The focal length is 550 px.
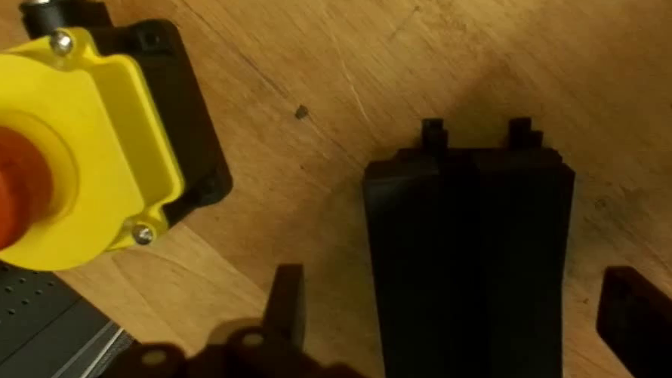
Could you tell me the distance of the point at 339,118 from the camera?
235 mm

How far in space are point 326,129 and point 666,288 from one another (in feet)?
0.531

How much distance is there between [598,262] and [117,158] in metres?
0.196

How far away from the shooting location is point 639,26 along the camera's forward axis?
0.207m

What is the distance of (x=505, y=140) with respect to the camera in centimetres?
22.7

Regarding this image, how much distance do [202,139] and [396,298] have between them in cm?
10.3

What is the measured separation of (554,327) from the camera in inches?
7.73

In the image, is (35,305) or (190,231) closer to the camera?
(190,231)

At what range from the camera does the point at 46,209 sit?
179mm

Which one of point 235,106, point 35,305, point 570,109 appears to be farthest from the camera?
point 35,305

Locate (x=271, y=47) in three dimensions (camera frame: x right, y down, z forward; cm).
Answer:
(-2.7, -5.8, 23.1)

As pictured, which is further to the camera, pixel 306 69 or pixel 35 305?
pixel 35 305

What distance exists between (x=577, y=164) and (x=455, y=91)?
0.193ft

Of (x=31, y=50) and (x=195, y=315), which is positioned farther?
(x=195, y=315)

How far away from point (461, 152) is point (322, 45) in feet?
0.233

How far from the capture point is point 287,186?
0.248 m

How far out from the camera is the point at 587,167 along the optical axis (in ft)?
0.739

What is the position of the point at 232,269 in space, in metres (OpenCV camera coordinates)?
(-0.049, 0.039, 0.265)

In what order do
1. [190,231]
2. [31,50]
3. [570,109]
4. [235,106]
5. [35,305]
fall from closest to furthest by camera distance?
[31,50]
[570,109]
[235,106]
[190,231]
[35,305]

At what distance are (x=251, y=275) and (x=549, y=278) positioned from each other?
13.7 cm

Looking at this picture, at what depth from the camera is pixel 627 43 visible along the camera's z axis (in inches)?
8.25

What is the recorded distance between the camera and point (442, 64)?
0.222 meters

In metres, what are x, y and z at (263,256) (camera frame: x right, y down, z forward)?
(-0.034, 0.032, 0.260)
